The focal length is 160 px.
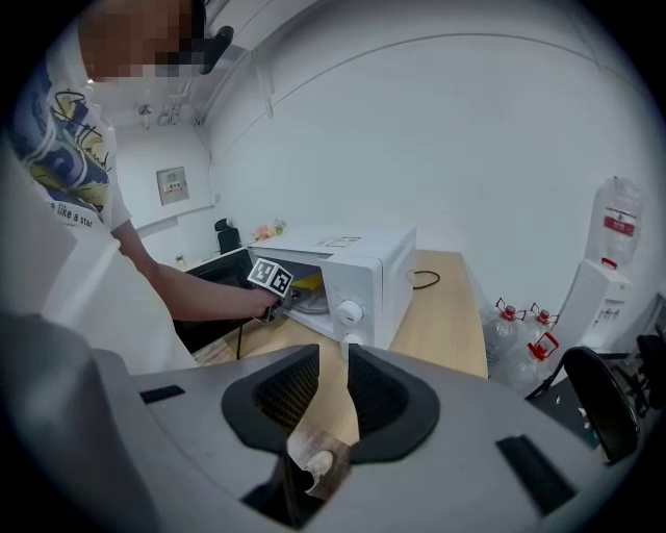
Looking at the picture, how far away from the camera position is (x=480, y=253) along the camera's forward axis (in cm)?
70.6

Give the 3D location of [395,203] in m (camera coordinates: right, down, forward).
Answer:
(0.375, -0.378, 0.880)

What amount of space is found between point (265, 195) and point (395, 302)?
1.67 m

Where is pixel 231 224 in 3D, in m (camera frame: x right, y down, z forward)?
(-1.564, -0.638, 2.124)

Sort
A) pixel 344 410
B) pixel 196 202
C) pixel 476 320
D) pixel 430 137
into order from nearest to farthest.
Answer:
pixel 344 410, pixel 476 320, pixel 430 137, pixel 196 202

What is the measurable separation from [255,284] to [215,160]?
275.5 centimetres

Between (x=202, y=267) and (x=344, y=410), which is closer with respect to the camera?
(x=344, y=410)

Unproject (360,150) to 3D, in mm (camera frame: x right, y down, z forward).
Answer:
(169, -731, 859)

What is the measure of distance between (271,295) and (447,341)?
461 millimetres

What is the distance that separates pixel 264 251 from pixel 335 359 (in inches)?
13.01

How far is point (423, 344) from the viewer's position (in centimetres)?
33.5

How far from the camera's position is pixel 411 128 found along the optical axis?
2.151ft

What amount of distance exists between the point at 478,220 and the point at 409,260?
0.72 meters

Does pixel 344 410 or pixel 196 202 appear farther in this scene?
pixel 196 202

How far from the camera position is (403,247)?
0.29 metres

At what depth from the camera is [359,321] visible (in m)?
0.24

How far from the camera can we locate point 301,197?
1.25 meters

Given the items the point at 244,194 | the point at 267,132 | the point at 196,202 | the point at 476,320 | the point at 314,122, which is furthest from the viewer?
the point at 196,202

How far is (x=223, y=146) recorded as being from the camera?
1.62 meters

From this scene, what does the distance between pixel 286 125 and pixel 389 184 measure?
1041 mm

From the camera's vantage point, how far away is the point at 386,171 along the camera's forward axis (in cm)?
83.4

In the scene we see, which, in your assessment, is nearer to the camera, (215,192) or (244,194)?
(244,194)

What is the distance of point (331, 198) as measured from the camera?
43.58 inches
